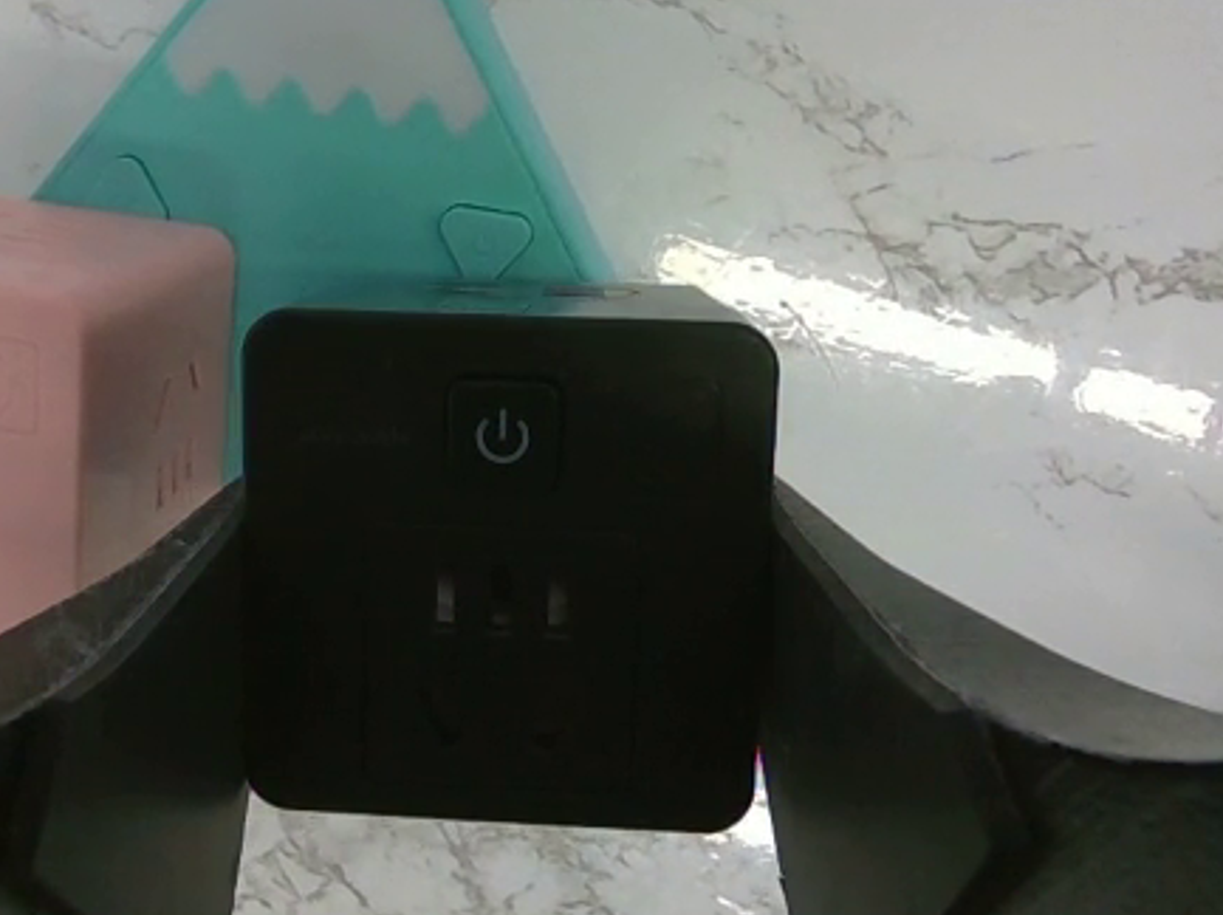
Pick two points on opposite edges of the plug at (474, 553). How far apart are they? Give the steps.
Real size ≈ 5.8 cm
Endpoints: (246, 550), (766, 559)
Apparent size = √((766 − 246)² + (559 − 550)²) = 520 px
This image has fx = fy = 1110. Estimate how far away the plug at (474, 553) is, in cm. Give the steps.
Distance = focal length × real size ÷ apparent size = 1110 × 5.8 ÷ 520 = 12.4 cm
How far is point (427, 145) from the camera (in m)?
0.231
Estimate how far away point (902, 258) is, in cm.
23.0
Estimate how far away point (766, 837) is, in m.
0.236
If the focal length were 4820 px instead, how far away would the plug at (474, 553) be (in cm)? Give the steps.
Distance = focal length × real size ÷ apparent size = 4820 × 5.8 ÷ 520 = 53.8 cm
